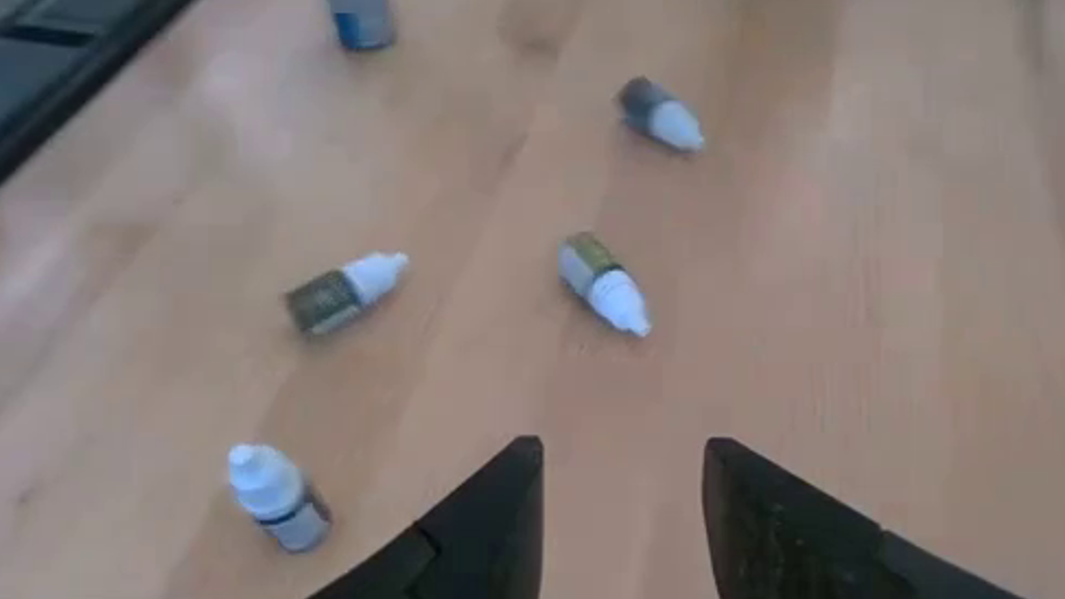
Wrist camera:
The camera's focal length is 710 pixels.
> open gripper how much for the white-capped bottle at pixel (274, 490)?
0.018m
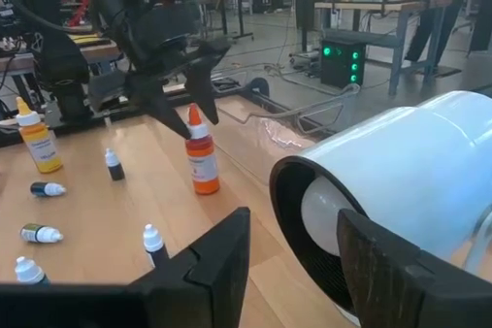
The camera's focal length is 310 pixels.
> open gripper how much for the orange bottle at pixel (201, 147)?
0.032m
